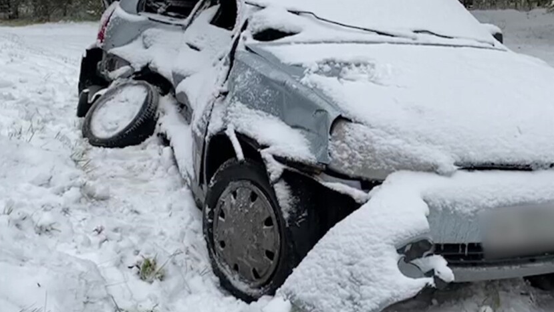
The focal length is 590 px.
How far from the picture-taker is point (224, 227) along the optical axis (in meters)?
2.74

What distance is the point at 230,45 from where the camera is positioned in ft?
10.3

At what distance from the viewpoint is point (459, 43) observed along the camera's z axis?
125 inches

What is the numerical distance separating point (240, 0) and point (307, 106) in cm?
111

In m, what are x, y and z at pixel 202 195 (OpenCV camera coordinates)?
(-0.41, 0.22, 3.23)

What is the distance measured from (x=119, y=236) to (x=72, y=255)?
1.15 feet

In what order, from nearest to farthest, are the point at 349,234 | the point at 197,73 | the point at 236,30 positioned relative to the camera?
the point at 349,234 < the point at 236,30 < the point at 197,73

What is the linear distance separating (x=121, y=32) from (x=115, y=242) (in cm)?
261

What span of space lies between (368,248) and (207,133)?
1277 millimetres

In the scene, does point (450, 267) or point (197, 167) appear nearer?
point (450, 267)

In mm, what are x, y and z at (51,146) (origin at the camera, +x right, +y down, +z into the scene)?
(-1606, -70, 4161)

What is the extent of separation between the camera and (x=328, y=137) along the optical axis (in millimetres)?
2247

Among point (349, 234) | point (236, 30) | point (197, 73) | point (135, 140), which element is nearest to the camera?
point (349, 234)

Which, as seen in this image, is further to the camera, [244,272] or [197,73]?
[197,73]

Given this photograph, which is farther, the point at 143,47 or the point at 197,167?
the point at 143,47

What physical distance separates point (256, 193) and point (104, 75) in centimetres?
326

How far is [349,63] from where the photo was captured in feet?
8.50

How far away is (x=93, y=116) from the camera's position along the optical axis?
471cm

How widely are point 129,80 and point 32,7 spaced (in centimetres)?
2203

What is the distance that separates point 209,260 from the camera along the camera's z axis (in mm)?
2980

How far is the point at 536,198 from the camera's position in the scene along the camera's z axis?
215 cm

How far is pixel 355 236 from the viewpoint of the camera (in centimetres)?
204

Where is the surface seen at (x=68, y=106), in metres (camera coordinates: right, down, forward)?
(-2.01, -0.47, 5.63)
